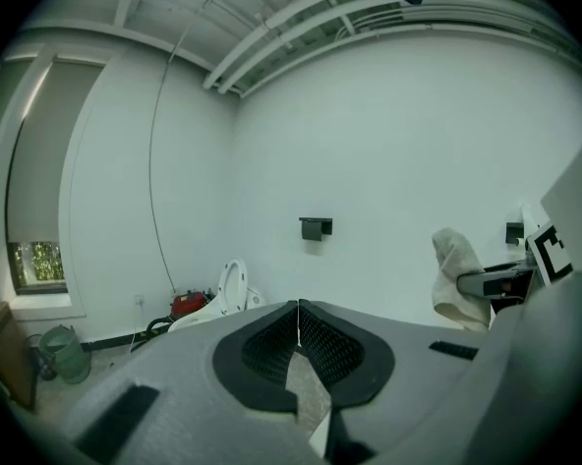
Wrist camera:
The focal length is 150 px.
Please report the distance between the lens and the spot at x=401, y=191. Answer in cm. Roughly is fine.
63 centimeters
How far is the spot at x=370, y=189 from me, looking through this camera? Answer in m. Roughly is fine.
0.72 meters
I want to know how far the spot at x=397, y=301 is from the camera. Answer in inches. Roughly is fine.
26 inches
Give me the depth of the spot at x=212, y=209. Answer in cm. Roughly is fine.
135 centimeters
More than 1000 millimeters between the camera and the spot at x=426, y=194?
Nope
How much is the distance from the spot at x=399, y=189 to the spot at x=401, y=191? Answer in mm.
14 millimeters
